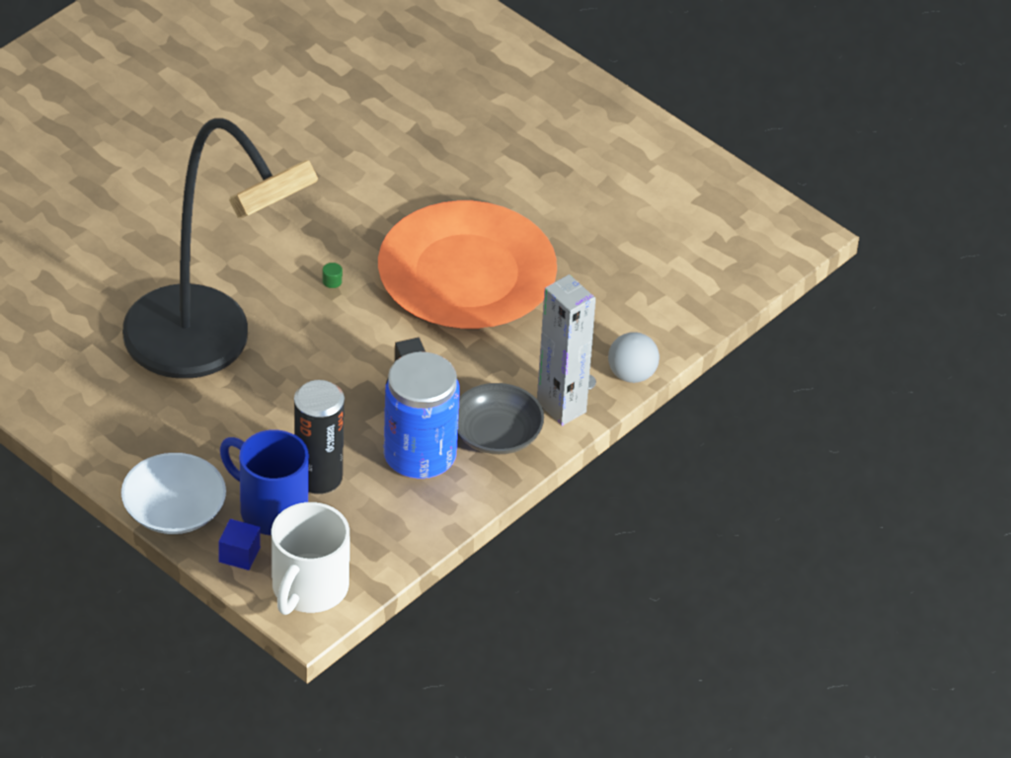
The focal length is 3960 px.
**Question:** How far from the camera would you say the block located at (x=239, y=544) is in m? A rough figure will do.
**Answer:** 4.2

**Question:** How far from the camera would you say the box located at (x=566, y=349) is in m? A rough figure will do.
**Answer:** 4.3

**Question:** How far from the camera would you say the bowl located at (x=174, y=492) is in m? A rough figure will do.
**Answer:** 4.3

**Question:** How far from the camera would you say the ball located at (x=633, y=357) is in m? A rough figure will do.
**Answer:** 4.4

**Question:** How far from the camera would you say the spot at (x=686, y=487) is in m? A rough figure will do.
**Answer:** 5.3

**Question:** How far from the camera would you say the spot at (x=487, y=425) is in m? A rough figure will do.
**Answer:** 4.4

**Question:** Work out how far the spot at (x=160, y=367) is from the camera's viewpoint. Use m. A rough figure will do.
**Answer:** 4.4

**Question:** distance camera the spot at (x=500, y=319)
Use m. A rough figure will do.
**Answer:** 4.5

